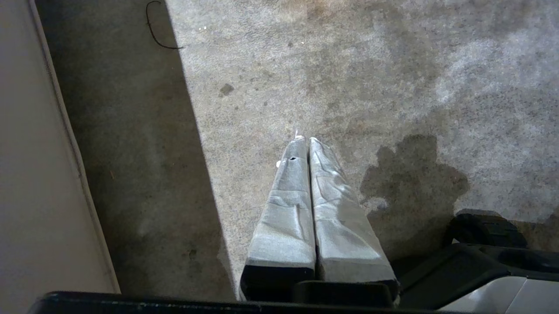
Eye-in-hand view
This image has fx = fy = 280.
Q1. Is the pale wall at pixel [34, 174] in front of pixel [136, 223], as seen from the camera? True or false?
A1. True

Q2. Need depth of pixel [52, 189] from the camera.
A2. Maybe 33.8 cm.

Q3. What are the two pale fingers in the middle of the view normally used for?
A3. Gripping and picking things up

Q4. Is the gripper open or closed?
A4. Closed, or nearly so

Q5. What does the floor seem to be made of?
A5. The floor looks like it is made of concrete.

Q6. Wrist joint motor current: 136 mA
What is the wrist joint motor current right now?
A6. 136 mA

